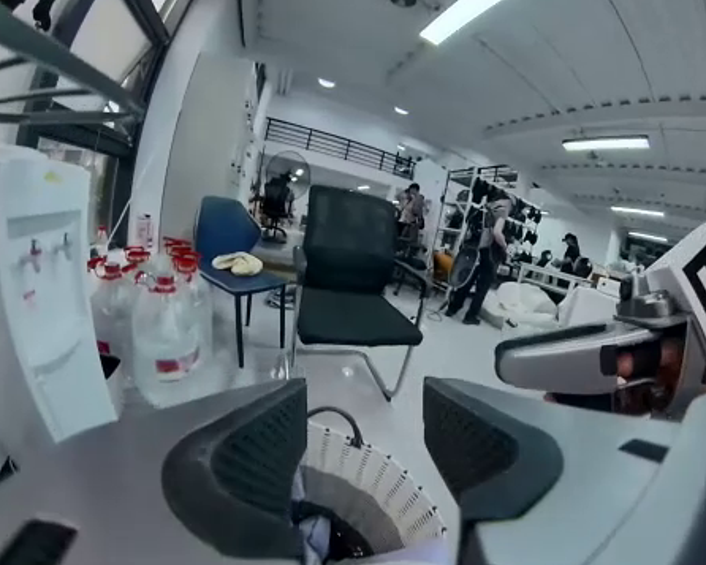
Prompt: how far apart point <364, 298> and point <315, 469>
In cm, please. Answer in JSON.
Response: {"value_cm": 81.7}

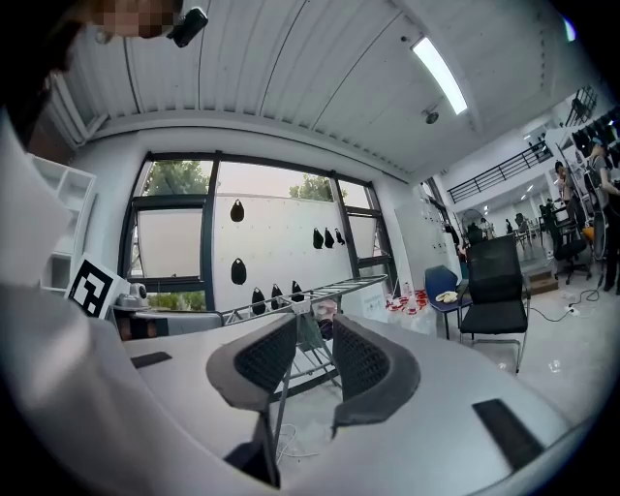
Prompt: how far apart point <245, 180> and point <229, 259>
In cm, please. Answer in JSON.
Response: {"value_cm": 96.8}

